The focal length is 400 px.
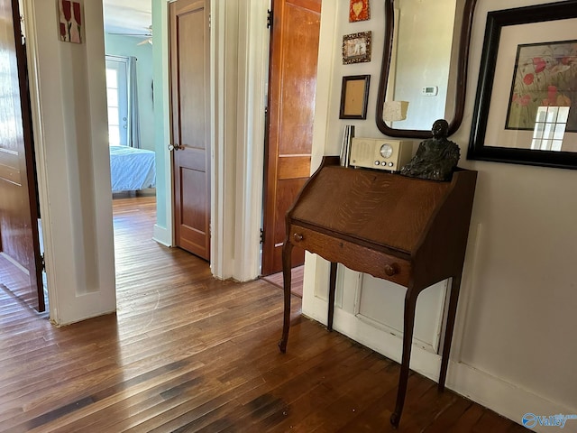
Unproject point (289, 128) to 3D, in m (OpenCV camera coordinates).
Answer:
(0.01, -0.67, 3.08)

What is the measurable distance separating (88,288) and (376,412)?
176 cm

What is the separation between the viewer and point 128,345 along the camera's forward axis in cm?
215

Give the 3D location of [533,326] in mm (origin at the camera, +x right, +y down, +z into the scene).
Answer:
(1007, 451, 1652)

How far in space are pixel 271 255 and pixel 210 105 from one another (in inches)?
49.1

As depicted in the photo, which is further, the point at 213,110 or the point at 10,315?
the point at 213,110

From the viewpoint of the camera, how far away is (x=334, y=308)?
241cm

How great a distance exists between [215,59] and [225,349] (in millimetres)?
1931

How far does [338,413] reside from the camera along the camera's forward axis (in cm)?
173

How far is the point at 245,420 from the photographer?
5.42 feet

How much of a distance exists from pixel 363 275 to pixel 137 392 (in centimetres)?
127

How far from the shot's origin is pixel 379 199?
5.82ft

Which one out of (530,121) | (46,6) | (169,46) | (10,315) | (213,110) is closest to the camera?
(530,121)

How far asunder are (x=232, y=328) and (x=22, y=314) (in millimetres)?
1262

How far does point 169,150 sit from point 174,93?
497 mm

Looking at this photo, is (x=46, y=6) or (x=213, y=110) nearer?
(x=46, y=6)

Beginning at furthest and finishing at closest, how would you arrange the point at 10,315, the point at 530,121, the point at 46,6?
1. the point at 10,315
2. the point at 46,6
3. the point at 530,121

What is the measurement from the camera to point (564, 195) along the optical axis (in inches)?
59.7

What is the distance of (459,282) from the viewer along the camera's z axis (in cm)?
180

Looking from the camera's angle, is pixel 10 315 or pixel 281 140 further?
pixel 281 140

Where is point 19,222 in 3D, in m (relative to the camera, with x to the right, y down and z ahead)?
(-1.66, 0.04, 2.47)

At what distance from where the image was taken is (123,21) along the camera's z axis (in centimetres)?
593

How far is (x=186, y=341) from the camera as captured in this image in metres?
2.22
